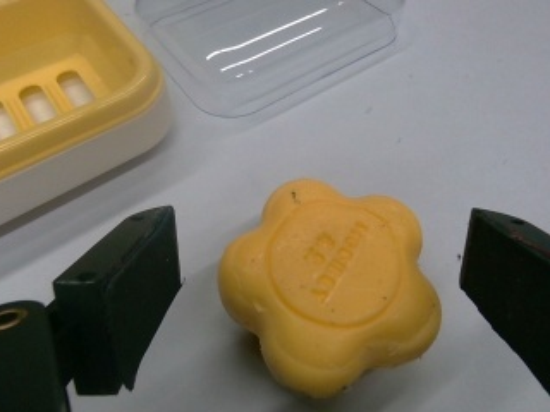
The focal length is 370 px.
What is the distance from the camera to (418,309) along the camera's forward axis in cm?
9.6

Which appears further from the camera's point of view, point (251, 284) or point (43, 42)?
point (43, 42)

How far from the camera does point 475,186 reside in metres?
0.158

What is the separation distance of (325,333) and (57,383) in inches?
2.38

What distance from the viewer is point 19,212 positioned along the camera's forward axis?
0.138 m

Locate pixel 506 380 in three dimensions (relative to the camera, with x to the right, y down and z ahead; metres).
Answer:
(0.075, 0.057, 0.118)

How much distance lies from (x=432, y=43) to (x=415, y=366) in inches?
6.87

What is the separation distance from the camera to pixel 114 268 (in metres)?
0.067

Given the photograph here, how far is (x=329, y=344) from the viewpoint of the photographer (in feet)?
0.300

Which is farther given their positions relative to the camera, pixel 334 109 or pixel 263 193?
pixel 334 109

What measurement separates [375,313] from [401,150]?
3.76 inches

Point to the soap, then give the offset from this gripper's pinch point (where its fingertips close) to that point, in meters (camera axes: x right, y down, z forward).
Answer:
(329, 292), offset (0.002, 0.015, -0.016)

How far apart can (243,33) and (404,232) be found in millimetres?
157

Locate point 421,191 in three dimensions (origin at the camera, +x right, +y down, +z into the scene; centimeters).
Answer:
(6.2, -0.6, 15.6)

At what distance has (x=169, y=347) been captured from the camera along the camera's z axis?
12.4cm

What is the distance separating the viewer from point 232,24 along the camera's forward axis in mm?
215

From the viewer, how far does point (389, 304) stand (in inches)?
3.76

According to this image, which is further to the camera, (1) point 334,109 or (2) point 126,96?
(1) point 334,109
